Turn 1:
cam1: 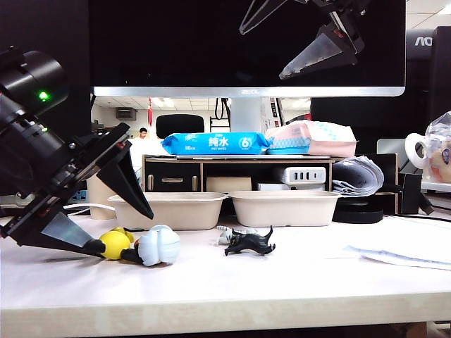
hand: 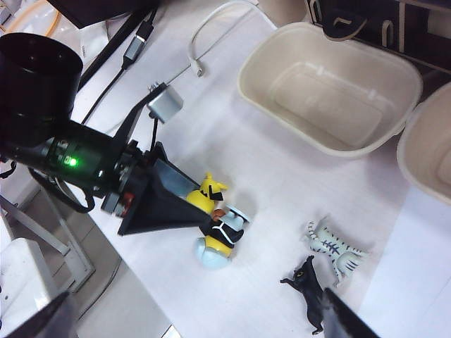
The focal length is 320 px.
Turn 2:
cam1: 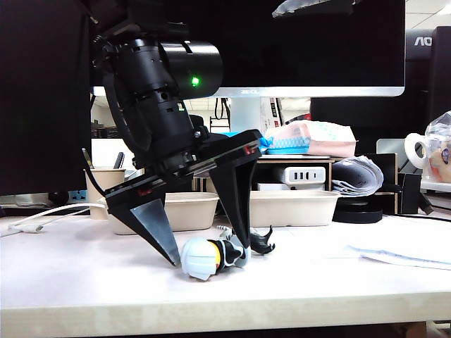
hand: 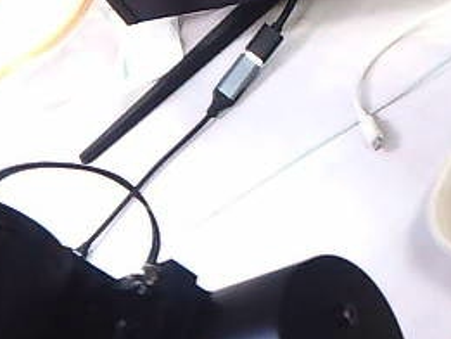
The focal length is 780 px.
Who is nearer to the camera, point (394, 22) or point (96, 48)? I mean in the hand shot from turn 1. point (394, 22)
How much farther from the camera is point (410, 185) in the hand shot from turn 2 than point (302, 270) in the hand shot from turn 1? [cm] 20.2
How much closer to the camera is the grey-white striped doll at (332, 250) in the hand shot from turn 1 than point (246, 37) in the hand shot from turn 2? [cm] 39.5
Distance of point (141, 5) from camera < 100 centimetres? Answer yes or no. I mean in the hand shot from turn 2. Yes
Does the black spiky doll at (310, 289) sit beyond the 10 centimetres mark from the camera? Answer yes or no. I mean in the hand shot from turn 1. Yes
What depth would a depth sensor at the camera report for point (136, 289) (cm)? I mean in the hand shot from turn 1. 129.9
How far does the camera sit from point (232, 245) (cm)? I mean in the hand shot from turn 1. 32.9
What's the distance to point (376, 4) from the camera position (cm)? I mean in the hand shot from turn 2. 63.0
